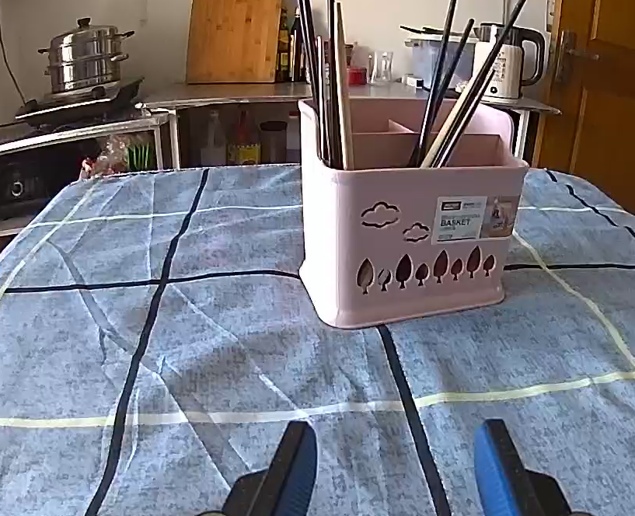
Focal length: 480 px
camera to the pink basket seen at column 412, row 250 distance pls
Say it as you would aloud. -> thirty-one centimetres
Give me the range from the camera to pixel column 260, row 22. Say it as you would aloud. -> one hundred forty-five centimetres
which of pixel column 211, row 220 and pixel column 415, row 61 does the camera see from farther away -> pixel column 415, row 61
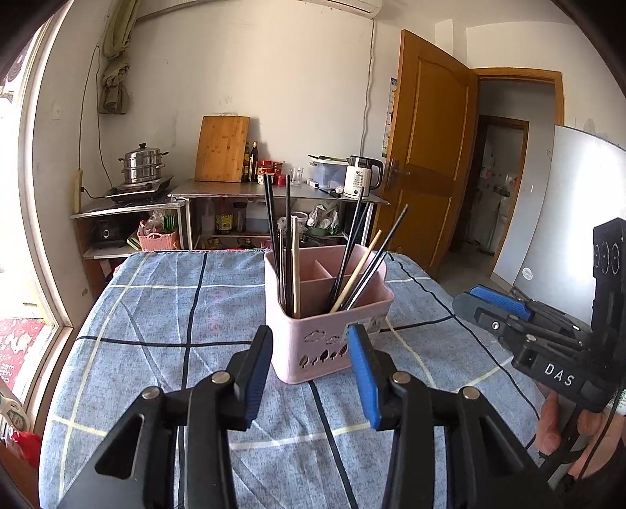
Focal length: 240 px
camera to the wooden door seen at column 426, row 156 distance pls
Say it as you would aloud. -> one hundred thirty-three centimetres
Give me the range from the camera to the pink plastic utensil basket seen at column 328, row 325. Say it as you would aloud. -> twenty-five centimetres
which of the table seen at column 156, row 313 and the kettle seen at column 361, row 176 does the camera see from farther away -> the kettle
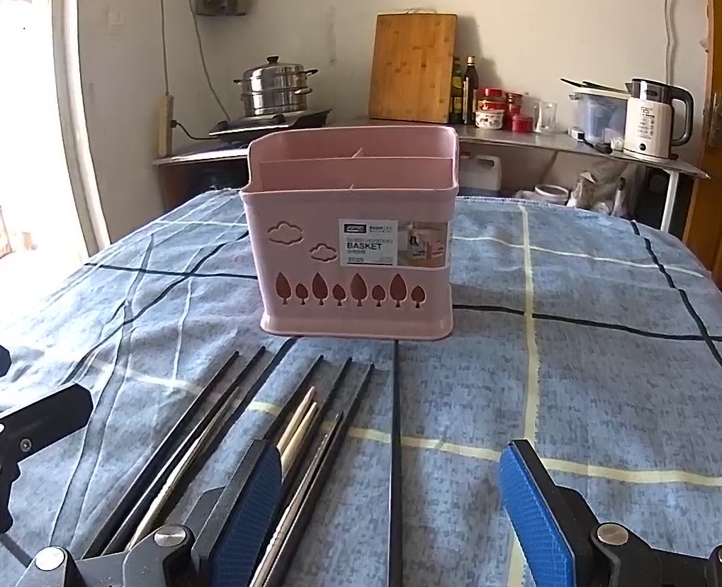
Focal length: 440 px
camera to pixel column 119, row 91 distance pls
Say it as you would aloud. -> one hundred twenty-two centimetres
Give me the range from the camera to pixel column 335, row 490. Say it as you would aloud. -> nineteen centimetres
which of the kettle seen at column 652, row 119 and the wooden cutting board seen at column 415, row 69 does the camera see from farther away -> the wooden cutting board
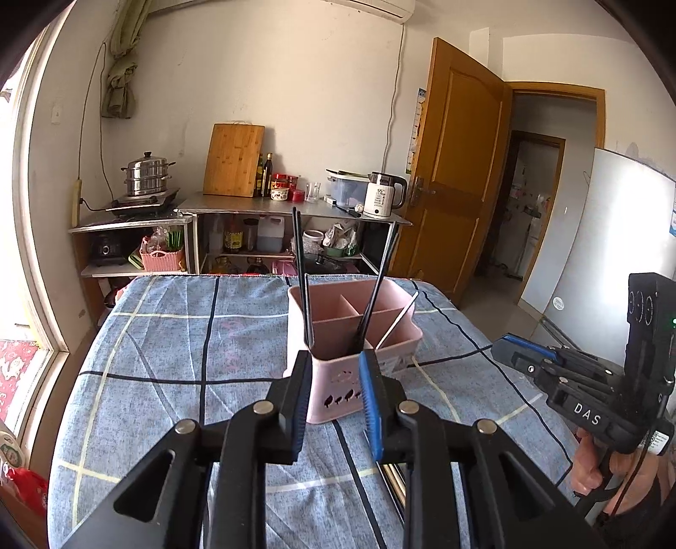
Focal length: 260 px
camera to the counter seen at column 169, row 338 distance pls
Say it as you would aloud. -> thirty-six centimetres
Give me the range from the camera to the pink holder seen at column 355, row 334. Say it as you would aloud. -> thirty centimetres
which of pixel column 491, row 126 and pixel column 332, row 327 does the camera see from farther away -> pixel column 491, row 126
